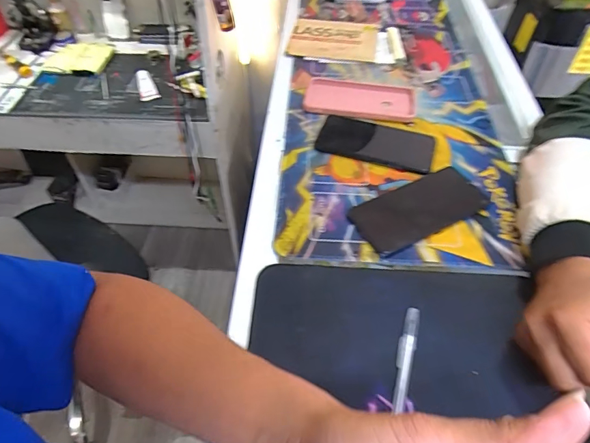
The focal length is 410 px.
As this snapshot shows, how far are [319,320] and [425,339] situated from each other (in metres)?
0.100

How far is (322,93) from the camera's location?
61.8 centimetres

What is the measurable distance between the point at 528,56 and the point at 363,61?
1.956 ft

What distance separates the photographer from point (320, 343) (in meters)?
0.387

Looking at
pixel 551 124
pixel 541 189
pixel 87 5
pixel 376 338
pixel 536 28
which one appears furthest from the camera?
pixel 87 5

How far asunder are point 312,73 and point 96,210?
51.27 inches

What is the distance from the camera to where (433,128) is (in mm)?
579

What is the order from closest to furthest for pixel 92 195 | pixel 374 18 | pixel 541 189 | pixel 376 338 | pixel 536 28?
pixel 376 338 < pixel 541 189 < pixel 374 18 < pixel 536 28 < pixel 92 195

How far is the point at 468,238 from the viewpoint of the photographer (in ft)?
1.511

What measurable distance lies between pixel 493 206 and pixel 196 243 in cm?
143.9

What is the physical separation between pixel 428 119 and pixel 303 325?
1.215ft

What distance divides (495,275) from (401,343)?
0.134 m

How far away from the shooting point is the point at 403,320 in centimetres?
39.4

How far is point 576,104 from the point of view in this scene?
472 mm

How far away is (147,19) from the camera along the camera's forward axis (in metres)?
1.156

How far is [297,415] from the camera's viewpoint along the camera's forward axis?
0.228m

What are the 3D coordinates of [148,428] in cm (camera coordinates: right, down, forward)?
(-44.3, 62.5, 124.4)

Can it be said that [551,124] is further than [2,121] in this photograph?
No

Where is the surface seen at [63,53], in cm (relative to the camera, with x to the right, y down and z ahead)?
(-63.4, -46.0, 112.7)

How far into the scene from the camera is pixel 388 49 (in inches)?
27.80

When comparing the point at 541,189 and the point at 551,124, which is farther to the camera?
the point at 551,124

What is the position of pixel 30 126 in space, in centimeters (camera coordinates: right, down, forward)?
(-64.7, -23.1, 100.5)

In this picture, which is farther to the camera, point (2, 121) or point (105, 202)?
point (105, 202)
